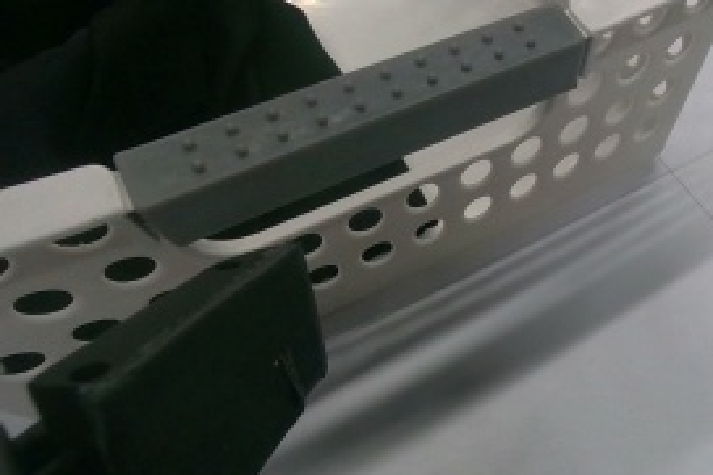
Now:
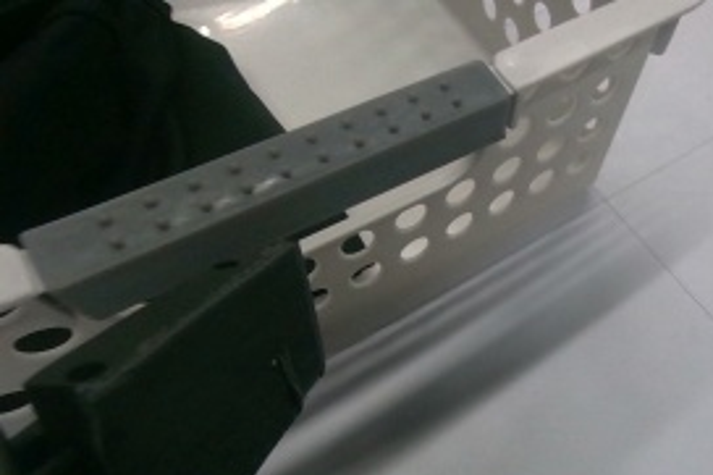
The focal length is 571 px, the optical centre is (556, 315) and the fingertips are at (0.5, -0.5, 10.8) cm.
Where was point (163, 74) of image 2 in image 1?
[245, 32]
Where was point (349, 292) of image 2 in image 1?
[411, 249]
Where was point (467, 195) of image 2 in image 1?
[533, 155]
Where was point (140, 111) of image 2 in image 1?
[222, 67]
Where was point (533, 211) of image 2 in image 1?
[597, 178]
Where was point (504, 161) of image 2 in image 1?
[572, 120]
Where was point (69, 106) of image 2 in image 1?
[159, 56]
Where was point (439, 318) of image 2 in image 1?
[497, 282]
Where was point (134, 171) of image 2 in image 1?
[218, 110]
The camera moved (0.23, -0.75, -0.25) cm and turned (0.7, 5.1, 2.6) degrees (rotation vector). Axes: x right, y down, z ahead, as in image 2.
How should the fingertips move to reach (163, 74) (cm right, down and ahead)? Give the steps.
In image 1: (245, 32)
Lens distortion: small
With the camera's turn undone = (245, 32) rotated by (-0.7, -5.1, -2.6) degrees = (164, 41)
Parallax in y = 41 - 74 = -33 px
Pixels from centre = 41 - 315 = -274 px
Depth = (focal length * move down - pixels from centre * move ahead) / parallax = (571 * (-0.75) - (-274) * (-0.25)) / (-33) = (-428.25 - 68.5) / (-33) = -496.75 / (-33) = 15.1 cm
Right of the camera = (x - centre x) * depth / focal length = (163 - 556) * 15.1 / 571 = -10.4 cm
Down from the camera = (y - centre y) * depth / focal length = (74 - 315) * 15.1 / 571 = -6.4 cm
From the fingertips = (right, down, depth) - fingertips = (-10.4, -6.4, 15.1) - (0.5, -0.5, 10.8) = (-10.9, -5.9, 4.3) cm
Between the fingers? no
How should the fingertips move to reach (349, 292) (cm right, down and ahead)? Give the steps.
In image 1: (411, 249)
Lens distortion: small
With the camera's turn undone = (411, 249) rotated by (-0.7, -5.1, -2.6) degrees = (353, 262)
Parallax in y = 262 - 292 = -30 px
Pixels from centre = 262 - 315 = -53 px
Depth = (focal length * move down - pixels from centre * move ahead) / parallax = (571 * (-0.75) - (-53) * (-0.25)) / (-30) = (-428.25 - 13.25) / (-30) = -441.5 / (-30) = 14.7 cm
Right of the camera = (x - centre x) * depth / focal length = (349 - 556) * 14.7 / 571 = -5.3 cm
Down from the camera = (y - centre y) * depth / focal length = (292 - 315) * 14.7 / 571 = -0.6 cm
From the fingertips = (right, down, depth) - fingertips = (-5.3, -0.6, 14.7) - (0.5, -0.5, 10.8) = (-5.8, -0.1, 3.9) cm
Between the fingers? no
